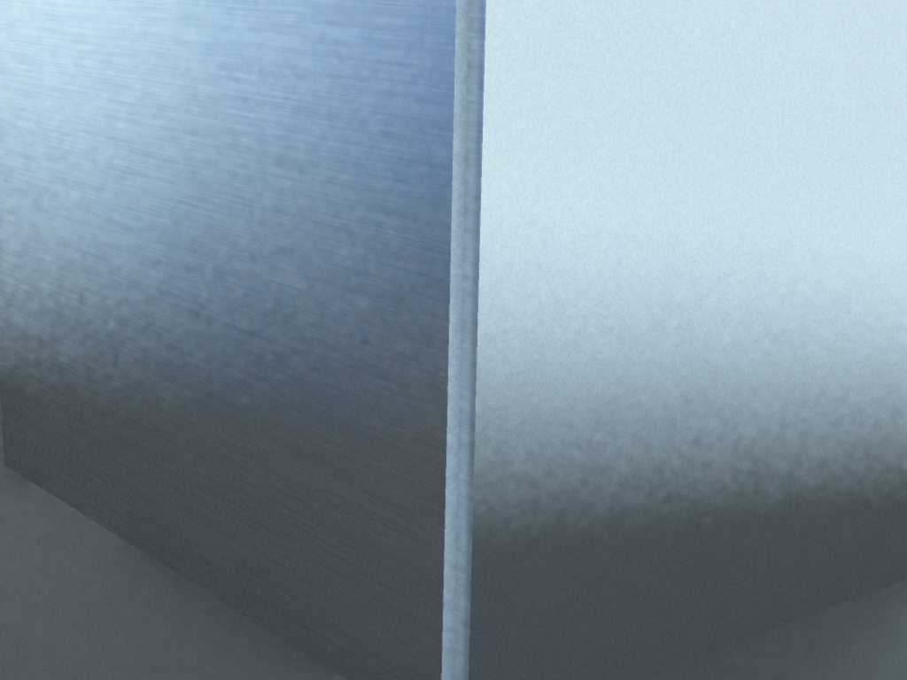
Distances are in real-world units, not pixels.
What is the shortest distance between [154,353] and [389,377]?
4.64 inches

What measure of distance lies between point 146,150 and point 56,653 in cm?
14.3

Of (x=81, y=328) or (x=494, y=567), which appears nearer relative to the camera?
(x=494, y=567)

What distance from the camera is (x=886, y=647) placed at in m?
0.441

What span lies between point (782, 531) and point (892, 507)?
0.051 m

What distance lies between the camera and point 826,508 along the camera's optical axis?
0.456 m

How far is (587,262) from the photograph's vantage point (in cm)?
37.6

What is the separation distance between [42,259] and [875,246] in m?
0.266

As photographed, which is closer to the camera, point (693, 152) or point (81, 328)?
point (693, 152)

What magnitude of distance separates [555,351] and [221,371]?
112 mm

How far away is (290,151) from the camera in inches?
15.82

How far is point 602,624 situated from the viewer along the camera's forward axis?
0.406 metres

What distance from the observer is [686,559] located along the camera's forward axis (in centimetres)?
42.1

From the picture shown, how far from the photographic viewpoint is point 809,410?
44.2 centimetres

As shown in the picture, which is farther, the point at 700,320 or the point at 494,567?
the point at 700,320

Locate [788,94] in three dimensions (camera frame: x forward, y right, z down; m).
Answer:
(0.409, 0.086, -0.063)

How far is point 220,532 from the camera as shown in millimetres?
457

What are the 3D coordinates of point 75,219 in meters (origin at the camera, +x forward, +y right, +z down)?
(0.503, -0.119, -0.038)

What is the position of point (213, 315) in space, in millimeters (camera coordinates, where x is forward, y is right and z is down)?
(443, -66, -7)

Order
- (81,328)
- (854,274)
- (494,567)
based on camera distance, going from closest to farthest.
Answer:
(494,567) < (854,274) < (81,328)

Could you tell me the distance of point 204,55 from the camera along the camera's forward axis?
429 millimetres

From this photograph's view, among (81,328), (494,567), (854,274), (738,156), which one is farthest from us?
(81,328)

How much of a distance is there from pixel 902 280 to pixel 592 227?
12.6 centimetres
